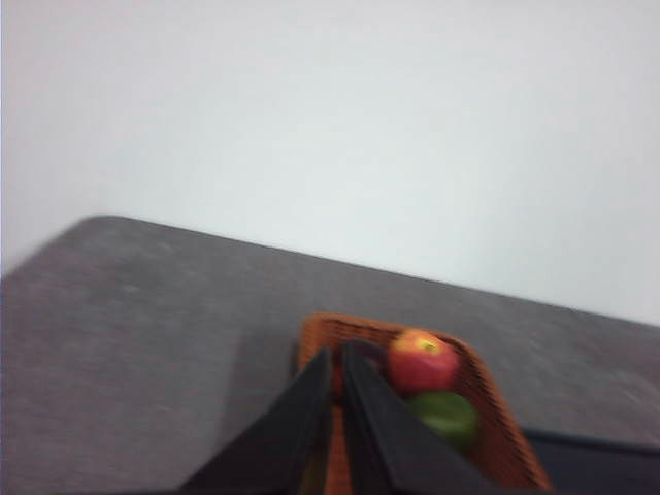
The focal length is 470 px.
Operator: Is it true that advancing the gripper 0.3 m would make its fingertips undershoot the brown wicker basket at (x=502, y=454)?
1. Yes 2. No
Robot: 2.
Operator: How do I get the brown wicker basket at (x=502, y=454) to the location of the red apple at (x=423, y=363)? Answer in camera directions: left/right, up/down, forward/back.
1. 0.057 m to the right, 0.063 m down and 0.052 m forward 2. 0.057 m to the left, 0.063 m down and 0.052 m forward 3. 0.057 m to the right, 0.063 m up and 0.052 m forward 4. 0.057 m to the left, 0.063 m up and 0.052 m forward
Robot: 4.
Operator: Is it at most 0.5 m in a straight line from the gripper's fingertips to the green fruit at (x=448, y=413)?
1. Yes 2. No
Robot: 1.
